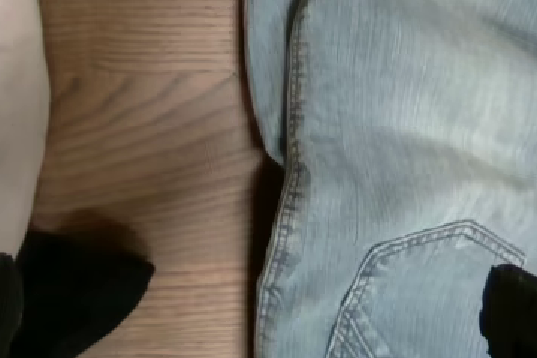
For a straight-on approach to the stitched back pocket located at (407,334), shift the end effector ten centimetres to the right and twenty centimetres down.
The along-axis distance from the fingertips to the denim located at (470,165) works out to nineteen centimetres.
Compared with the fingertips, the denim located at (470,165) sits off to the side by fourteen centimetres to the right.
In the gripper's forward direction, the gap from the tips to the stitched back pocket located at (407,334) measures fifteen centimetres.
